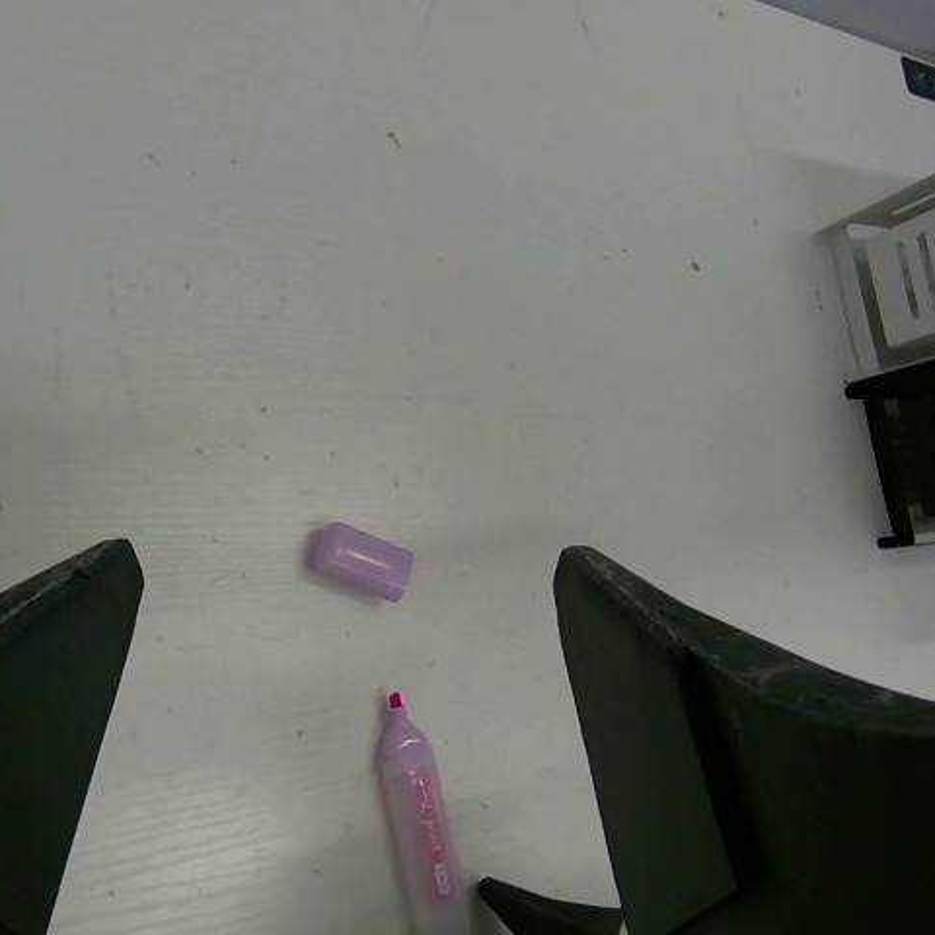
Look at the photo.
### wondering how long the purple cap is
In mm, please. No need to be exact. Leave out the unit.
42

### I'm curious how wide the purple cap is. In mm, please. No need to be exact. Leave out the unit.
22

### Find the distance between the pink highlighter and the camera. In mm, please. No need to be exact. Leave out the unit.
320

